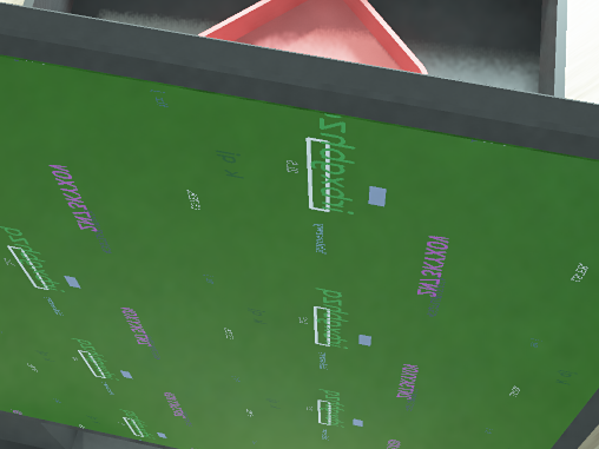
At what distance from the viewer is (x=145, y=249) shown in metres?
0.30

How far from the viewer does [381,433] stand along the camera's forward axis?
42.7cm

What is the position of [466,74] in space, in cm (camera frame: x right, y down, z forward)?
(13.3, -11.9, 81.4)

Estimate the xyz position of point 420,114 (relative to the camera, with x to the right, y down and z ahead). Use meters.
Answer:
(0.025, -0.022, 0.208)

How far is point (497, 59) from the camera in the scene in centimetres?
82.0

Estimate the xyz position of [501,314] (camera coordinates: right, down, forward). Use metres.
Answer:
(0.057, 0.025, 0.288)

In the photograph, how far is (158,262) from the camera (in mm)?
311

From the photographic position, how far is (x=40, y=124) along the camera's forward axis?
0.25 metres

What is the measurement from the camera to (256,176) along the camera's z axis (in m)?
0.25

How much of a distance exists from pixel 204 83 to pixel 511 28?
2.161ft

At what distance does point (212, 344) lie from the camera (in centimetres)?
37.1

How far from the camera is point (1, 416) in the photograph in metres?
0.62

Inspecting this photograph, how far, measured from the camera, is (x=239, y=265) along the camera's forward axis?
299 mm
